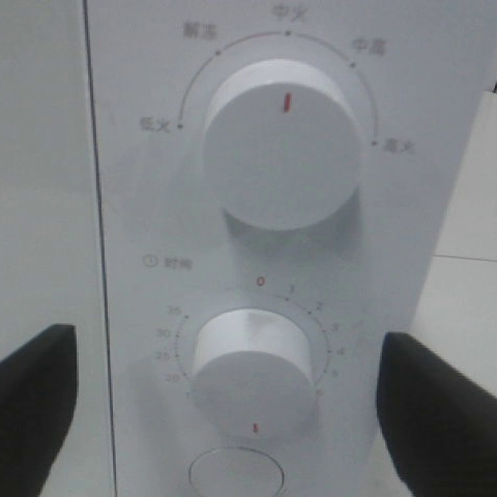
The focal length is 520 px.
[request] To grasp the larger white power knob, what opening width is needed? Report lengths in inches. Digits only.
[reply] 1.4
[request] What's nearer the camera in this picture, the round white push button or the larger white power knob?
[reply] larger white power knob
